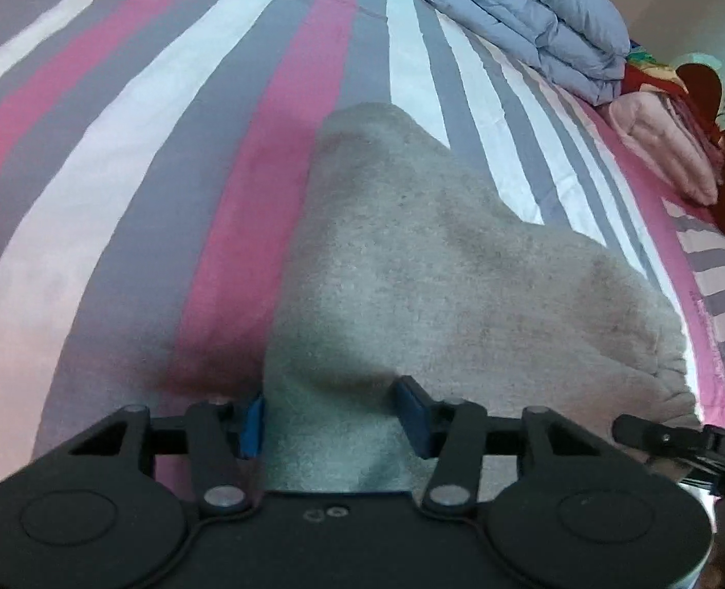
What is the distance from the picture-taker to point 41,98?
0.154 meters

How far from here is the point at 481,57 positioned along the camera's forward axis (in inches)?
19.76

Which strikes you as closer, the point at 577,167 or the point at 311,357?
the point at 311,357

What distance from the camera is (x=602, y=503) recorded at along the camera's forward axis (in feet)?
0.168

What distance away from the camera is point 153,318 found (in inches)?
5.05

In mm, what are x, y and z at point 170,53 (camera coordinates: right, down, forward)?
(-142, -185, 219)

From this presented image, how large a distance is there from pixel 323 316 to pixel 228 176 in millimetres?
98

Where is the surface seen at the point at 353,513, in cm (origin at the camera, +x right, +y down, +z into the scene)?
(-0.1, 3.6, 5.6)

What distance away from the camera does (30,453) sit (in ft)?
0.273

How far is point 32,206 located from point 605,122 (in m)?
1.021

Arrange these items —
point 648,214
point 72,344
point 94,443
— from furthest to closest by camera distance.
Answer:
1. point 648,214
2. point 72,344
3. point 94,443

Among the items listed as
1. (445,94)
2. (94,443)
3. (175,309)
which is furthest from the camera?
(445,94)

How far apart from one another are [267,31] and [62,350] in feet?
1.053

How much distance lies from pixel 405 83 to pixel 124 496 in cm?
36.8

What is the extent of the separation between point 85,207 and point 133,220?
0.027m

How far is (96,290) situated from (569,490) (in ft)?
0.526

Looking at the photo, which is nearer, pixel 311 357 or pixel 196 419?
pixel 196 419

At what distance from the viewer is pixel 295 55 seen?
0.901ft

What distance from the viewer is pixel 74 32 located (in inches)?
7.70

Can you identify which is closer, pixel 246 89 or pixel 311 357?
pixel 311 357

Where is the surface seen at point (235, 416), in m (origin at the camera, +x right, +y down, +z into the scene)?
(-0.035, 0.035, 0.099)

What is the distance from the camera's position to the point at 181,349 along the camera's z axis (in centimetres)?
12.9

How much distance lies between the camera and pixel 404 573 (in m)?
0.043
